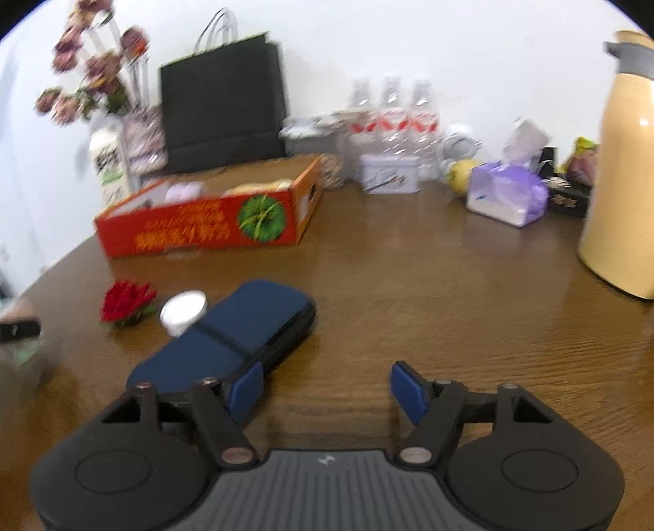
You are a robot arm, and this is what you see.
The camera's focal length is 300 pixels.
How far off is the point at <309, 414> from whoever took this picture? ~16.6 cm
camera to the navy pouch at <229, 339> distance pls ~18.2 cm
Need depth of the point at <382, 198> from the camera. ~48.9 cm
